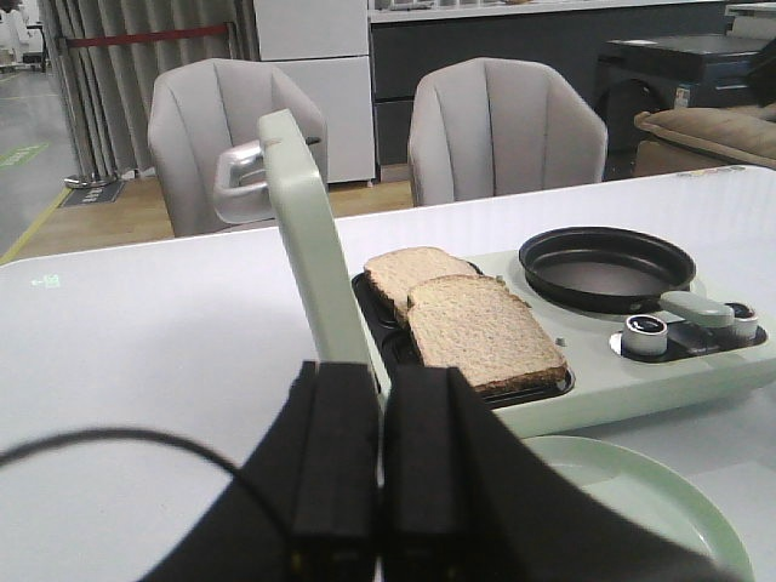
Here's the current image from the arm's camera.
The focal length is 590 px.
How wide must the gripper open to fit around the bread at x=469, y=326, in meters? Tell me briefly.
The physical width of the bread at x=469, y=326 comes out to 0.103 meters.
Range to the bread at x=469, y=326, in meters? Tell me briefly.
The camera sees the bread at x=469, y=326 at a depth of 0.488 meters.
